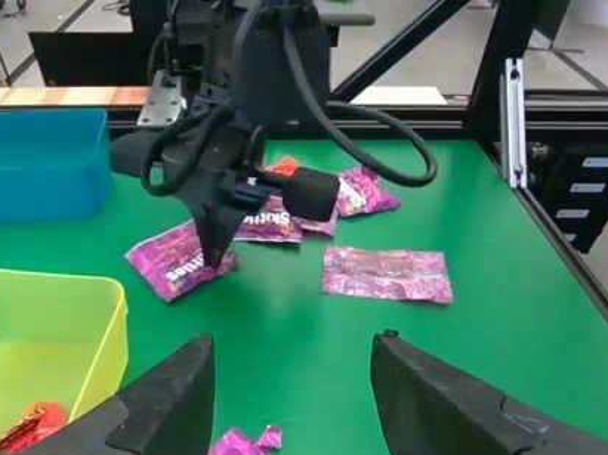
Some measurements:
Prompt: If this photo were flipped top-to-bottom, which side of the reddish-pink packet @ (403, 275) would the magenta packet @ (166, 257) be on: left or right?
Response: Left

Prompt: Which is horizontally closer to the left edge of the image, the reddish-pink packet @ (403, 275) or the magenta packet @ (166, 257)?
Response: The magenta packet

